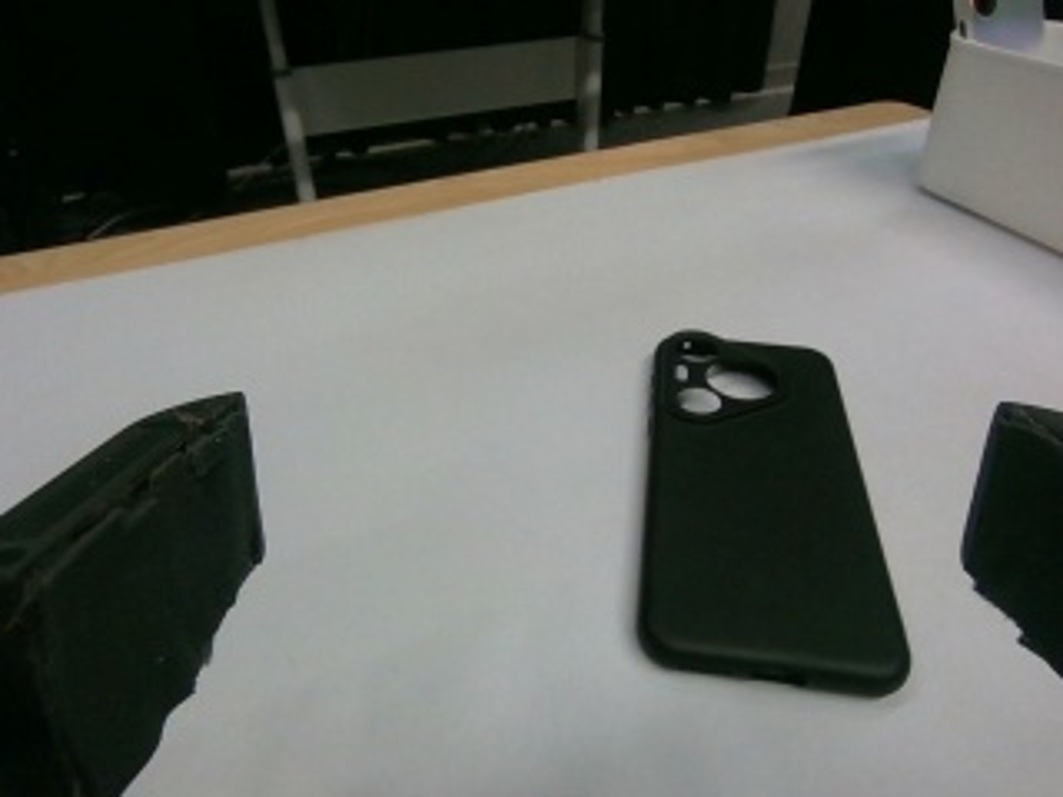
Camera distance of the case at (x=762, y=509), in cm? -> 24.4
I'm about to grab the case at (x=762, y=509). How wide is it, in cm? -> 7.6
